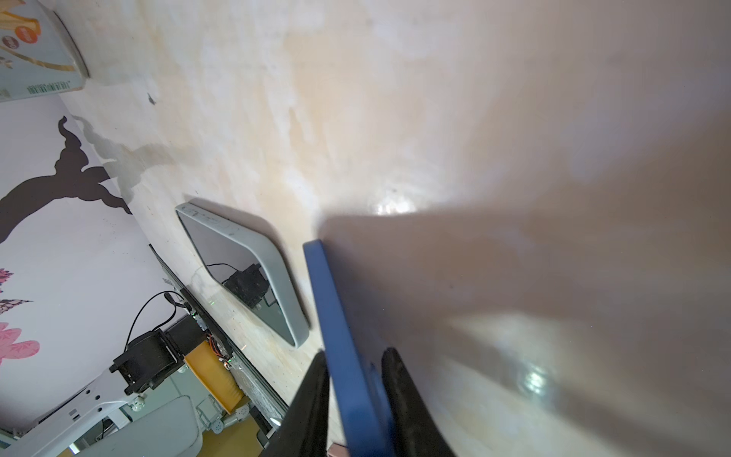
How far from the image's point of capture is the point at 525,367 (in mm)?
68

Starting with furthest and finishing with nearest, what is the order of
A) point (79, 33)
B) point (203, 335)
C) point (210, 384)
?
point (210, 384) > point (203, 335) > point (79, 33)

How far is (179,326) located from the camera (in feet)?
1.78

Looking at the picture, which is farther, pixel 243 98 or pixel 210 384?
pixel 210 384

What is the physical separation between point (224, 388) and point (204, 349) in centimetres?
17.6

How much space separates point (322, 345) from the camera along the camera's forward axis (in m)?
0.16

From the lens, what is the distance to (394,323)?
0.10 metres

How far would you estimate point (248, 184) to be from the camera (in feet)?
0.41

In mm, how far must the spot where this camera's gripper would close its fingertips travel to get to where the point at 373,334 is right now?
20

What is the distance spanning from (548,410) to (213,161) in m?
0.17

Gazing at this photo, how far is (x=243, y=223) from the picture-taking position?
15.5cm

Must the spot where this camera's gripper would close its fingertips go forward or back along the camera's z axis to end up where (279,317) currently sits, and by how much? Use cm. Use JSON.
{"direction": "forward", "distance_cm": 5.7}

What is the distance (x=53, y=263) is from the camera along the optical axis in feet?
1.95

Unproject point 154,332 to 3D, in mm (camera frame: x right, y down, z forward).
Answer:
(-405, 211, 514)

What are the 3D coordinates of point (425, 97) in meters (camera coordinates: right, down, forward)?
(0.014, -0.023, 0.052)

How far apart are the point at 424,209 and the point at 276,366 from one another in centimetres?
30.5

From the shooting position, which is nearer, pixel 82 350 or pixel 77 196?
pixel 77 196

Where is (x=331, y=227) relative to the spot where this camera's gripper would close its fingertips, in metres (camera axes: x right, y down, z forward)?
(-0.010, -0.048, 0.000)

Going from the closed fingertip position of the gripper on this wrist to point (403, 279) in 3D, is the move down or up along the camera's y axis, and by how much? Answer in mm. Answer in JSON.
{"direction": "up", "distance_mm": 33}

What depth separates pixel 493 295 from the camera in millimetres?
64

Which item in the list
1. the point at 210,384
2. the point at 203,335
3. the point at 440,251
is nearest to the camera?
the point at 440,251

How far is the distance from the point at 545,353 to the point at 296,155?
89mm

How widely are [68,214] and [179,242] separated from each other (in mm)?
491

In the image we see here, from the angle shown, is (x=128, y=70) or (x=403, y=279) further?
(x=128, y=70)

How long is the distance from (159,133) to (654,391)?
257mm

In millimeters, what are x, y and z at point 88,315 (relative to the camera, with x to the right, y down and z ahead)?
(-709, 236, 676)

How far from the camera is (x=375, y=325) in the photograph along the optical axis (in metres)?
0.11
